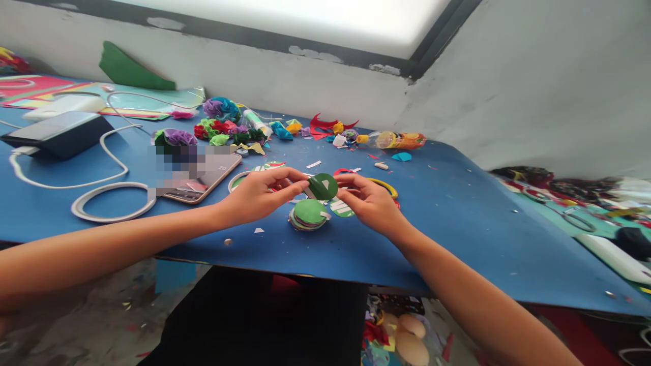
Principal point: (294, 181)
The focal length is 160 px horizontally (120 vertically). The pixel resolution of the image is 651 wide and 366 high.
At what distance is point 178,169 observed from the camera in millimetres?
366

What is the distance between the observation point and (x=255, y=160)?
0.356m

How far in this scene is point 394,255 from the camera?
234mm

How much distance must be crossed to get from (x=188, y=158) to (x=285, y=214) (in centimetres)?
29.4

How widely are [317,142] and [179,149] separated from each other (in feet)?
1.139

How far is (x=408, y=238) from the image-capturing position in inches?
7.43

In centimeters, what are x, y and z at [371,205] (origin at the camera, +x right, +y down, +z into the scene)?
(9.4, 3.9, 19.6)

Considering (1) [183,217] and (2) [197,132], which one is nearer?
(1) [183,217]

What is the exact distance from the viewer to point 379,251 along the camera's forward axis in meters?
0.236

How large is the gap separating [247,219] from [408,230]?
18.8 centimetres

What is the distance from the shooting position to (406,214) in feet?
0.979

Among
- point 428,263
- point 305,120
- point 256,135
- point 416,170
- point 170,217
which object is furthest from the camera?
point 305,120

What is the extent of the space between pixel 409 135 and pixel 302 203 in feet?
1.419

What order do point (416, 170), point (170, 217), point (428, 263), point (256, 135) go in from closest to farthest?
point (170, 217), point (428, 263), point (256, 135), point (416, 170)

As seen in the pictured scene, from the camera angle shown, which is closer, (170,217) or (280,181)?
(170,217)

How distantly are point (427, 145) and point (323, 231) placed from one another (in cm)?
59.0

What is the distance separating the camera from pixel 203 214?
16.7 cm

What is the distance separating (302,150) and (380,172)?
0.206m

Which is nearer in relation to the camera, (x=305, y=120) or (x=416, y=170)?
(x=416, y=170)

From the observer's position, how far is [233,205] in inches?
6.70

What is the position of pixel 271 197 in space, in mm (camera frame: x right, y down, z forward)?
(-24, 23, 174)

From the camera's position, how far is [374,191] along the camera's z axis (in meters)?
0.203

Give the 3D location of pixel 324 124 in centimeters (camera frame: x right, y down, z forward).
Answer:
(10.2, -24.8, 53.2)
